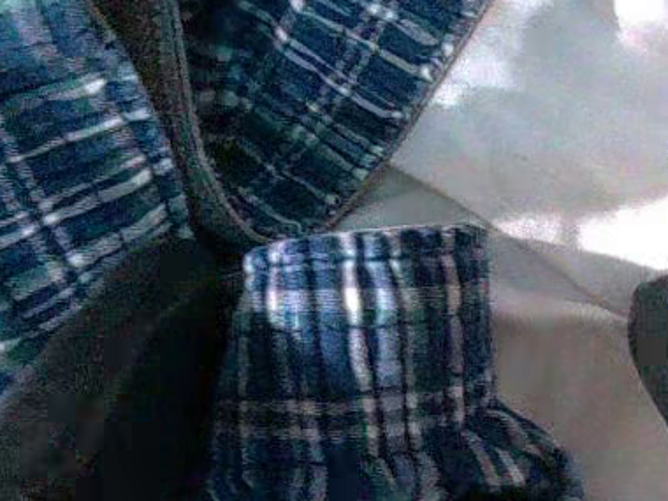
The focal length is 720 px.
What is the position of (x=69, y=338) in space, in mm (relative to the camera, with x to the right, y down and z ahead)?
(-27, 9, 76)

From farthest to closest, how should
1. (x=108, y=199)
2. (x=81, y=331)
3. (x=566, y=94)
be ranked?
1. (x=566, y=94)
2. (x=108, y=199)
3. (x=81, y=331)

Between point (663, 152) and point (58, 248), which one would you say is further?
point (663, 152)

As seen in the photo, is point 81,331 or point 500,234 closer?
point 81,331

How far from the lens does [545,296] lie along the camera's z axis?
0.117 metres

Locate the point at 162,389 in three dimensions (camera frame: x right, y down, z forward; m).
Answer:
(-0.019, 0.015, 0.081)

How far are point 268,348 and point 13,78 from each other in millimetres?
45

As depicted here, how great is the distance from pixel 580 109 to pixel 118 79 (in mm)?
75

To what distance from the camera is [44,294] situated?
3.77 inches

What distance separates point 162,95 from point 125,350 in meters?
0.041

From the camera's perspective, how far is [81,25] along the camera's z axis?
0.088 m

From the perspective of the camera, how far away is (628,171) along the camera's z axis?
12.0 cm

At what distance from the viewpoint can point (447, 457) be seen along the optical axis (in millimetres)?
87

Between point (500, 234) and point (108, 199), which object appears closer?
point (108, 199)

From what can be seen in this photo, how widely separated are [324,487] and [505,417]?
26mm

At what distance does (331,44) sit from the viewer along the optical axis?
0.116m

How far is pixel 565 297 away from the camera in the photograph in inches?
4.61

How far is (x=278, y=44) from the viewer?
0.115 metres

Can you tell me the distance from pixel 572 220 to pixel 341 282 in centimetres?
5.4

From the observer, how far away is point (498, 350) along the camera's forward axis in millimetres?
115

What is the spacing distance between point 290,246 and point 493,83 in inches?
2.15

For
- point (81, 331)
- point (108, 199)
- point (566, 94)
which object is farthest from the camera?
point (566, 94)

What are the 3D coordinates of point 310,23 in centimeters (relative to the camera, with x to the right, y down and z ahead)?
(-0.4, -3.6, 11.4)
